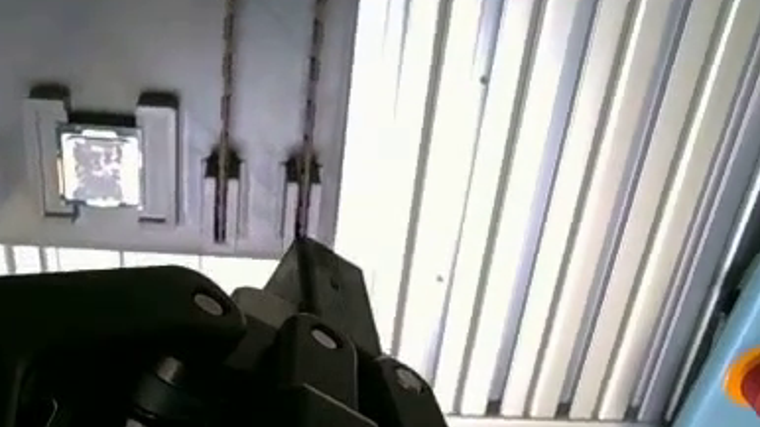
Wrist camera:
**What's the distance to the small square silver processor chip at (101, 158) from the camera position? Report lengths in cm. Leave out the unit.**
33.9

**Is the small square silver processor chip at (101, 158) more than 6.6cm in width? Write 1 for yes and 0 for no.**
0

